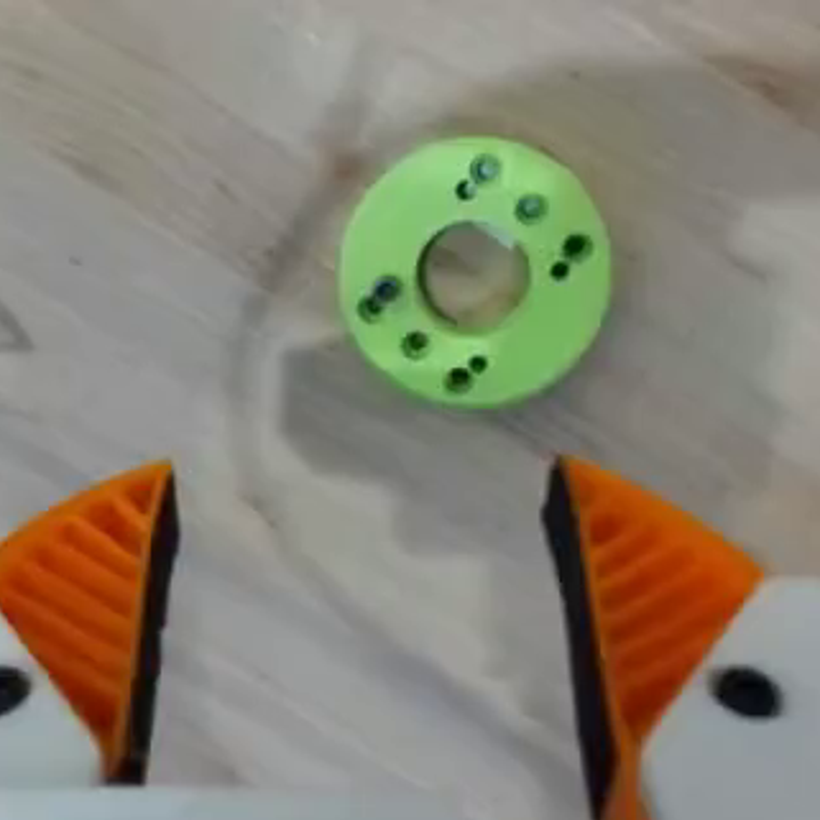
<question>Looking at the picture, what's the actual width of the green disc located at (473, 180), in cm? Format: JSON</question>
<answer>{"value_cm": 8.7}</answer>
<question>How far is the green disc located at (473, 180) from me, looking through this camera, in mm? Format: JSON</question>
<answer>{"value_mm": 301}</answer>
